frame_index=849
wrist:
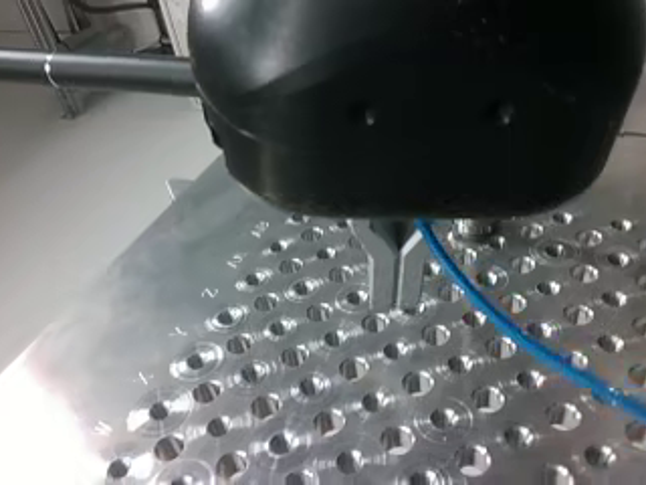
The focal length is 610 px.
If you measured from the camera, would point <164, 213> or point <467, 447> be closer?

Point <467, 447>.

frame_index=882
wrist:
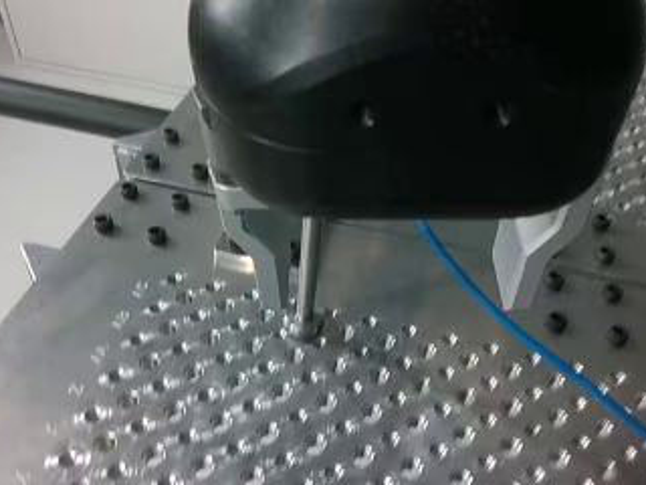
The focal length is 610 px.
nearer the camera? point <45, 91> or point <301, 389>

Point <301, 389>.

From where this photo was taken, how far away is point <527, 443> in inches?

10.1 in.

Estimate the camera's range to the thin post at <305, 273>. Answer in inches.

10.5 in.

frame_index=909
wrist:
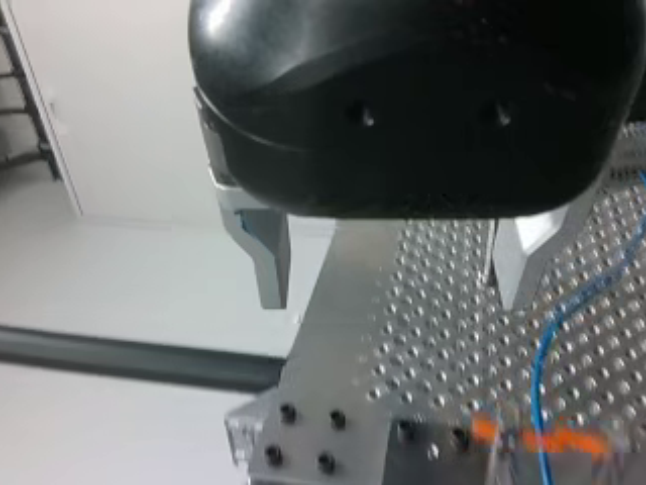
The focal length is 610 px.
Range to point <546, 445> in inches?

13.5 in.

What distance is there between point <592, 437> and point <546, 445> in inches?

1.1 in.

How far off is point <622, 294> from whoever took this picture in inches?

17.6 in.

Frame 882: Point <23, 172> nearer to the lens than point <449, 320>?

No.

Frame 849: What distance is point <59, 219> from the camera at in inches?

63.8 in.

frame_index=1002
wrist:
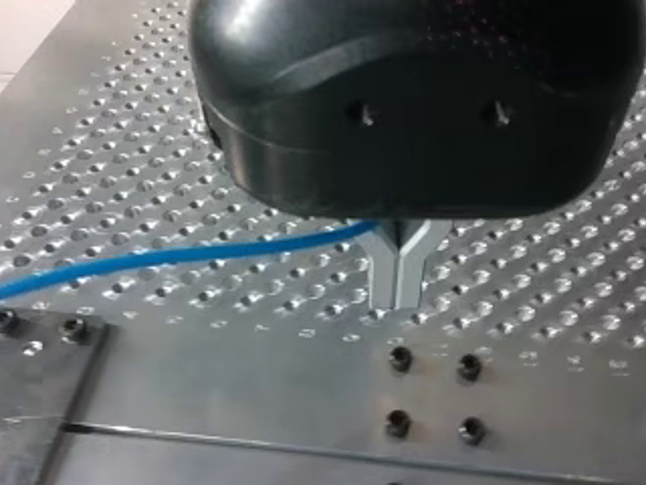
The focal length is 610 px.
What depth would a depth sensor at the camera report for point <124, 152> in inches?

14.1 in.

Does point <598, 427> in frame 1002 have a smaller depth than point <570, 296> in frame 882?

Yes.

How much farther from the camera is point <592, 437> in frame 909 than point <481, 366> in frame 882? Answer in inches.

2.4 in.

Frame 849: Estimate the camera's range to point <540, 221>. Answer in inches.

9.0 in.

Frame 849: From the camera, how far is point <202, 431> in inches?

6.9 in.

